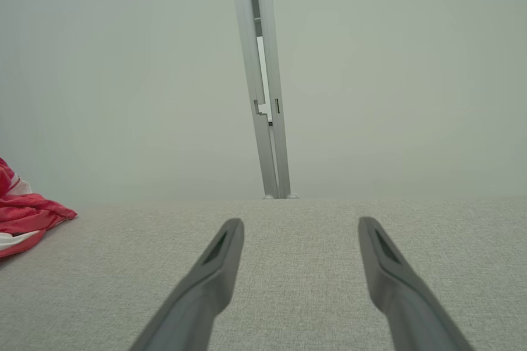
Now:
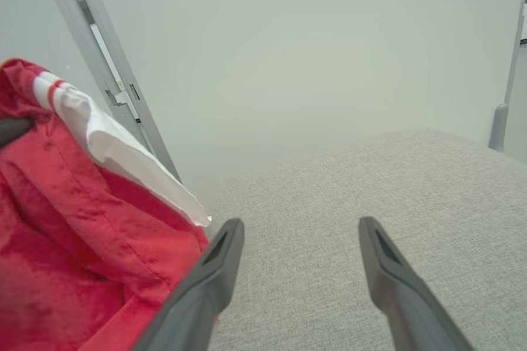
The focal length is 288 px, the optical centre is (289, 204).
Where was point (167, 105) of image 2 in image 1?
[300, 121]
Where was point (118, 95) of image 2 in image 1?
[261, 105]
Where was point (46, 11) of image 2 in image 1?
[226, 26]
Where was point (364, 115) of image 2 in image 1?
[492, 168]
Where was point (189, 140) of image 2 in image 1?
[309, 156]
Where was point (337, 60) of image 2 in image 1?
[478, 107]
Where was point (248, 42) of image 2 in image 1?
[392, 77]
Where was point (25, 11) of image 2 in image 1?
[211, 23]
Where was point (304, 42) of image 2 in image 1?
[448, 85]
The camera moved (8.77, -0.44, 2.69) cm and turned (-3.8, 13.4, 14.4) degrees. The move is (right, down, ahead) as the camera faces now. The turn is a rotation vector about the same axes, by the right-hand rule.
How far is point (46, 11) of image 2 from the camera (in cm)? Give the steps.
In image 1: (226, 26)
Lens distortion: too large to triangulate
Depth ≈ 53.5 cm
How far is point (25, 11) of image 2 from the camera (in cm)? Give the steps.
In image 1: (211, 23)
Lens distortion: too large to triangulate
Depth ≈ 52.7 cm
